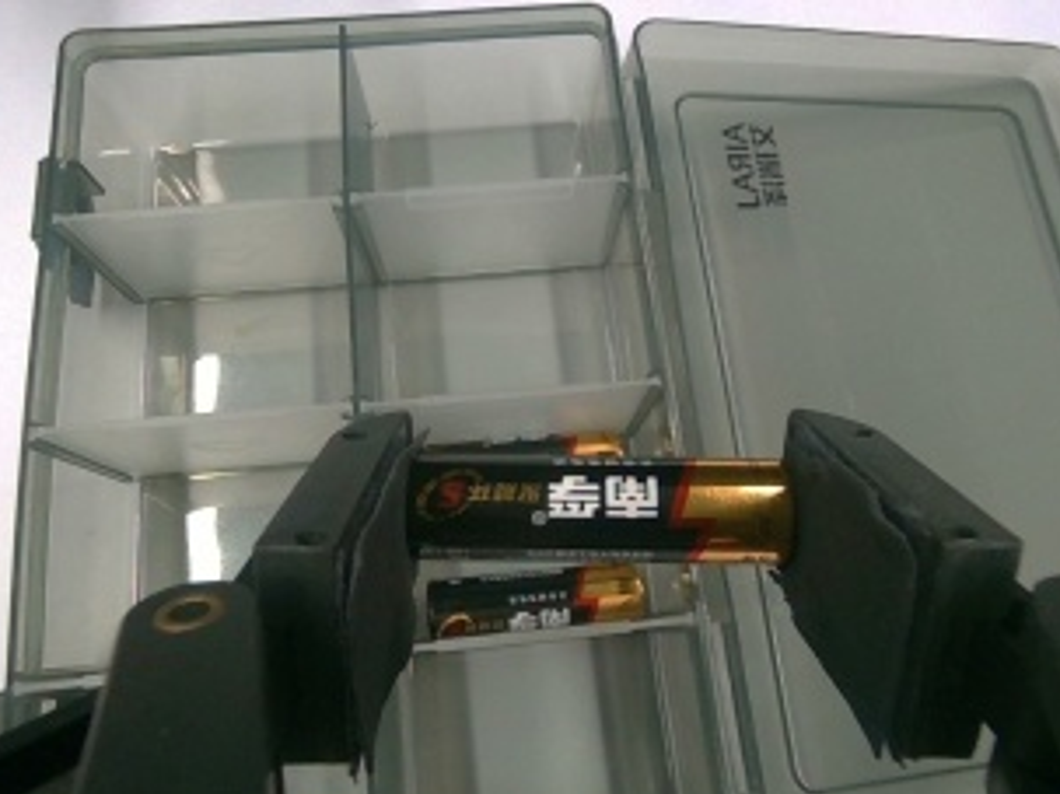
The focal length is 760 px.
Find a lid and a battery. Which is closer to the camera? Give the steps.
Lid: pixel (904, 274), depth ≈ 21.2 cm
Battery: pixel (564, 508), depth ≈ 8.2 cm
Comparison: 8.2 < 21.2
Closer to the camera: battery
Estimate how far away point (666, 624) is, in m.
0.15
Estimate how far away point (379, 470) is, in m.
0.08
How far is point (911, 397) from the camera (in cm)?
20.3
